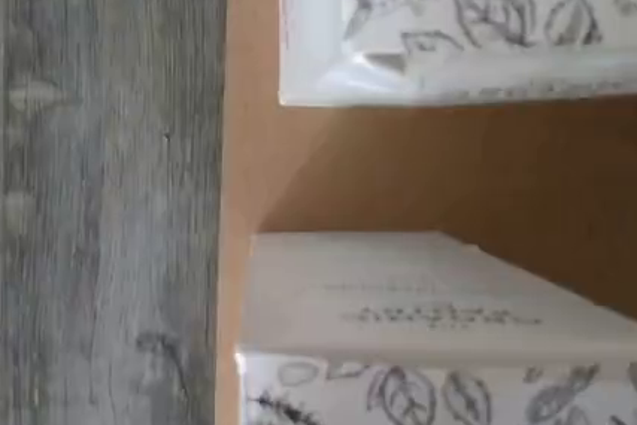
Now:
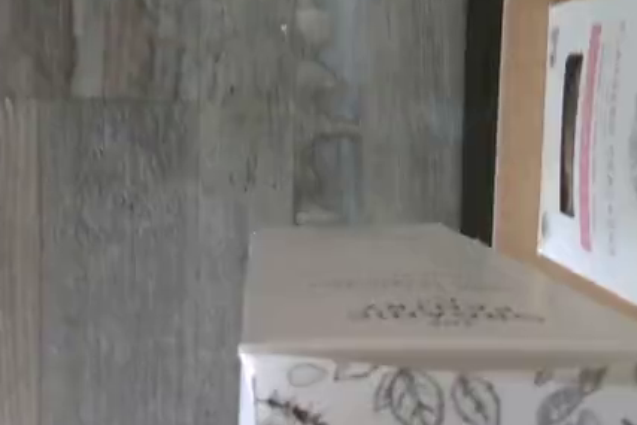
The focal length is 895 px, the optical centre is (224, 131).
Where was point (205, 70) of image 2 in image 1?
out of view
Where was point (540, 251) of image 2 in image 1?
[282, 97]
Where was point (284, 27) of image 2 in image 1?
out of view
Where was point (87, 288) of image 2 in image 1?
out of view
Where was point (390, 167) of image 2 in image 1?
[134, 28]
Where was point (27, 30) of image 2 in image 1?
out of view
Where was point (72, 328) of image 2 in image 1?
out of view
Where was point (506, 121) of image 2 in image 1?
out of view
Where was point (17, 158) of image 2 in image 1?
out of view
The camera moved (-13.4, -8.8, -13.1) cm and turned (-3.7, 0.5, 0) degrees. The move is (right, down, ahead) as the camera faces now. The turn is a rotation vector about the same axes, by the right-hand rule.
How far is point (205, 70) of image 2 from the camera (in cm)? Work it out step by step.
Same point in image 1: out of view, so can't triangulate
Estimated depth ~ 50.1 cm
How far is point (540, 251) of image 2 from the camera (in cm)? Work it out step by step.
Same point in image 1: (282, 97)
Lens distortion: small
Corrected for the turn = (282, 97) rotated by (3.7, -0.5, 0) degrees = (274, 39)
Shift in x = 274 - 540 = -266 px
Pixels from centre = 274 - 224 = 50 px
Depth = (focal length * move right - pixels from centre * move ahead) / shift = (895 * (-13.4) - 50 * (-13.1)) / (-266) = (-11993 - (-655)) / (-266) = -11338 / (-266) = 42.6 cm
